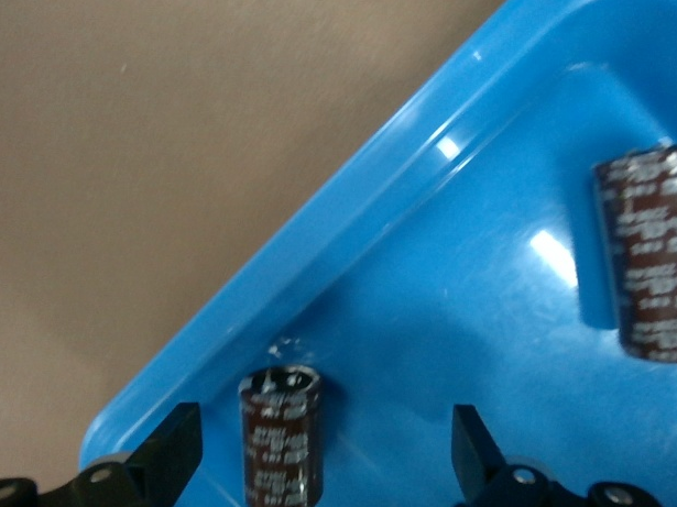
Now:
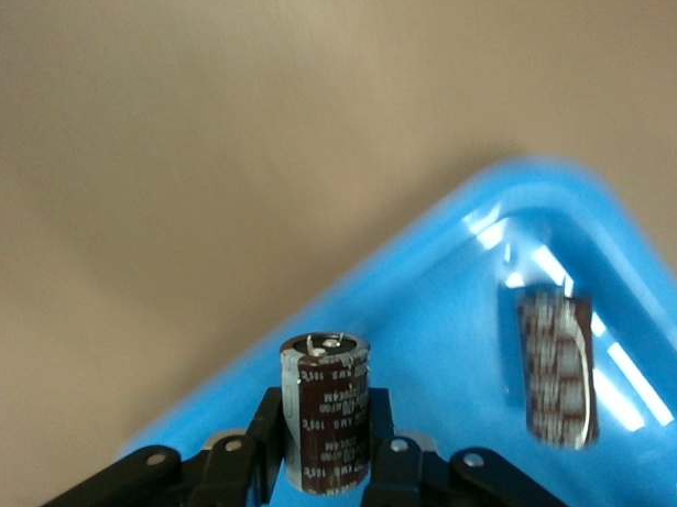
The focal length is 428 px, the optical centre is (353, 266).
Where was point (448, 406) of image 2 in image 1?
[505, 335]
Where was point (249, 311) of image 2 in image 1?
[231, 235]
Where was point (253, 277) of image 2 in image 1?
[231, 189]
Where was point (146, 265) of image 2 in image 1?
[96, 190]
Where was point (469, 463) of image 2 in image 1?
on the gripper
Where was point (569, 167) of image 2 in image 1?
out of view
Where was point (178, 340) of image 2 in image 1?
[147, 284]
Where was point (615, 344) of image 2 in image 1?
out of view
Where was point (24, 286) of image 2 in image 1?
out of view
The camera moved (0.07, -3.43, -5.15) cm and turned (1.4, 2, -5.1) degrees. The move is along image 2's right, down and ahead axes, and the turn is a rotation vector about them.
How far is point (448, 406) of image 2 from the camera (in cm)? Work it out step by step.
Match in image 1: (505, 335)
Lens distortion: small
With the camera's turn undone = (505, 335) rotated by (-1.4, -2, 5.1) degrees = (482, 357)
Shift in y = 357 - 406 = -49 px
Pixels from centre = 357 - 266 = 91 px
Depth = (focal length · move down - pixels from centre · move ahead) / shift = (428 · (-3.43) - 91 · (-5.15)) / (-49) = (-1468.04 - (-468.65)) / (-49) = -999.39 / (-49) = 20.4 cm
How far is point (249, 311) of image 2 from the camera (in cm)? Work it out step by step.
Match in image 1: (231, 235)
Lens distortion: small
With the camera's turn undone = (231, 235) rotated by (-1.4, -2, 5.1) degrees = (218, 234)
Shift in y = 234 - 311 = -77 px
Pixels from centre = 234 - 266 = -32 px
Depth = (focal length · move down - pixels from centre · move ahead) / shift = (428 · (-3.43) - (-32) · (-5.15)) / (-77) = (-1468.04 - 164.8) / (-77) = -1632.84 / (-77) = 21.2 cm
